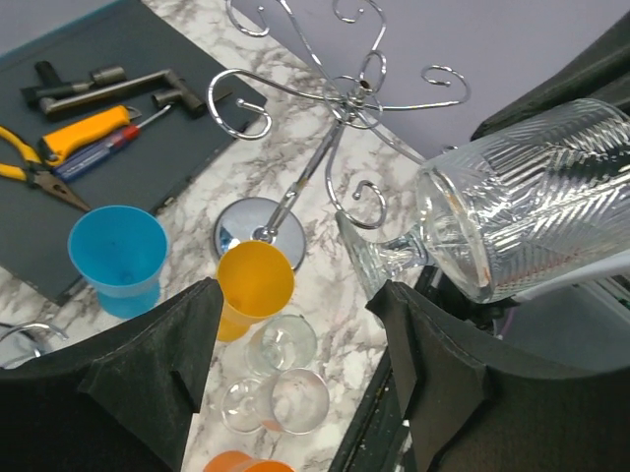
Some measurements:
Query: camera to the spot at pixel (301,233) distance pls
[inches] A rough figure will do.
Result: approx. 25 in
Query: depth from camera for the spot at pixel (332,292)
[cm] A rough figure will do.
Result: approx. 61 cm
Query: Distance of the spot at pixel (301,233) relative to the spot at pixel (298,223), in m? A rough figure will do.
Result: approx. 0.02 m
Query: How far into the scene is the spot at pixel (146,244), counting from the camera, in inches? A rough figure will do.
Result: approx. 17 in
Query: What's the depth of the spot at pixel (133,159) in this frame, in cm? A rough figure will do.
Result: approx. 53 cm
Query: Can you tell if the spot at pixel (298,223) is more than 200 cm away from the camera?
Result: no
